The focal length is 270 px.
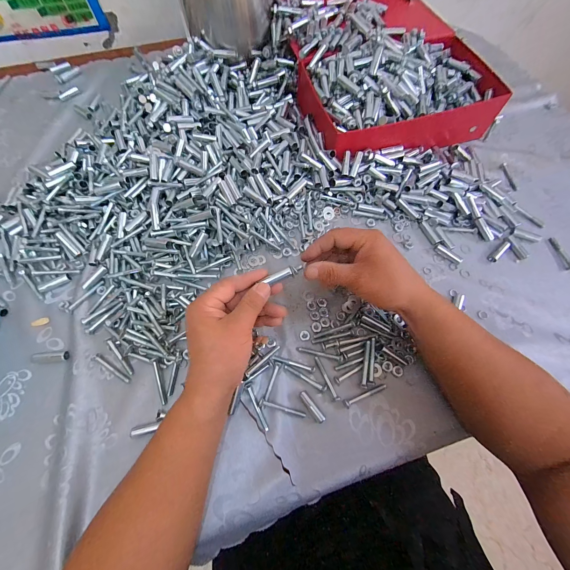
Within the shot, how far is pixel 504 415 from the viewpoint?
27.3 cm

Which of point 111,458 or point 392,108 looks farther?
point 392,108

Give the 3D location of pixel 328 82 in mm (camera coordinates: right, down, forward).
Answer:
(68, -317, 418)

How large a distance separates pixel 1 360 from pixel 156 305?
0.205 meters

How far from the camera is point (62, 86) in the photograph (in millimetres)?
535

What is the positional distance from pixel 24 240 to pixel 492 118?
0.766 m

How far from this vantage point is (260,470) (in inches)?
11.48

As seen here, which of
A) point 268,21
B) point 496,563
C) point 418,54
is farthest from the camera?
point 496,563

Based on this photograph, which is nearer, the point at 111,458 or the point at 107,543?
the point at 107,543

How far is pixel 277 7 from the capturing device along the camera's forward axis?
0.467 m

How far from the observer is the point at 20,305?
14.35 inches

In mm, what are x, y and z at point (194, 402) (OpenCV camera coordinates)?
(-83, 107, 244)

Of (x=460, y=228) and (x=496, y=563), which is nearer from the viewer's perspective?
(x=460, y=228)

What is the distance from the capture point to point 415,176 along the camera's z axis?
1.392 feet

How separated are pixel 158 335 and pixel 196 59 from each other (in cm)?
48.1

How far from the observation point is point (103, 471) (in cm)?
28.9

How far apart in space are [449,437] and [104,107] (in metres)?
0.767

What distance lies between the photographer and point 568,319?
1.191 ft

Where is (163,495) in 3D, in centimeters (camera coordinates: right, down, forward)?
(-10.3, 17.8, 22.6)

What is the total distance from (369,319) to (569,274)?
319mm

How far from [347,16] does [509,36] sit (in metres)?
0.712

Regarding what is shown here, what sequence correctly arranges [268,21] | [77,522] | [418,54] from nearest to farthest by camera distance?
[77,522], [418,54], [268,21]

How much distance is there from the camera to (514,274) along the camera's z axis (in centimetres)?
38.9
